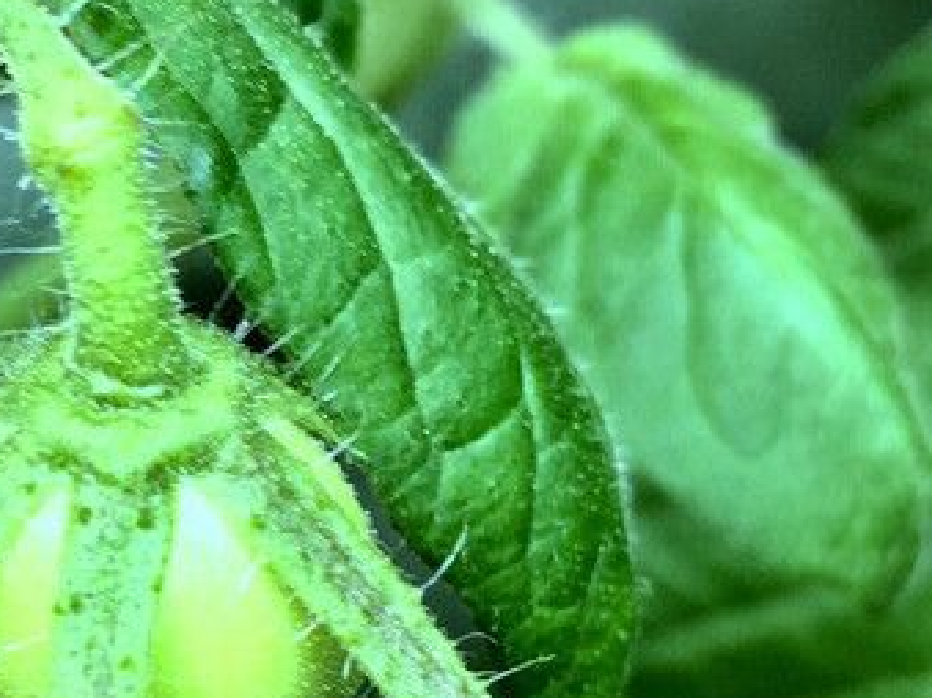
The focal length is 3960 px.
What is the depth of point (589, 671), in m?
0.109
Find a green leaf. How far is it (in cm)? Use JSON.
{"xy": [710, 303], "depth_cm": 13.5}
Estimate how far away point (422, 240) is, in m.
0.104
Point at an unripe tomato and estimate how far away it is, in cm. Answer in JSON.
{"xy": [199, 644], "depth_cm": 9.7}
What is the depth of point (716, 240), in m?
0.136
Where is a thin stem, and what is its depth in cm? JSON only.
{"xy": [89, 188], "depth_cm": 9.5}
